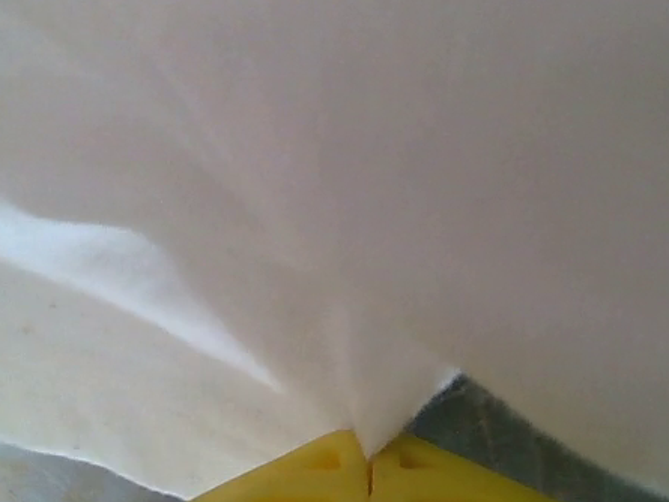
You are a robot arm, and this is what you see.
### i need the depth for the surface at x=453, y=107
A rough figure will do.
Maybe 0.07 m.

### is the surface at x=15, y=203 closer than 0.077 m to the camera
no

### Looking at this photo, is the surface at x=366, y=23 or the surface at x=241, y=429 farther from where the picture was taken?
Probably the surface at x=241, y=429.

